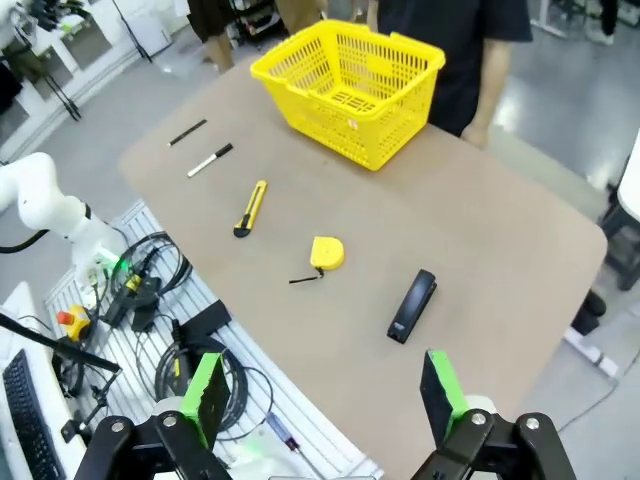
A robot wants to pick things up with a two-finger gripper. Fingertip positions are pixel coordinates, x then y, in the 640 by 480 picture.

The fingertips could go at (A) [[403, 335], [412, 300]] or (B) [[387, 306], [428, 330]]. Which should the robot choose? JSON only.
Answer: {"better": "B", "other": "too_narrow"}

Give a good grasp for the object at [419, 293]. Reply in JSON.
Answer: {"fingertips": [[397, 302], [426, 317]]}

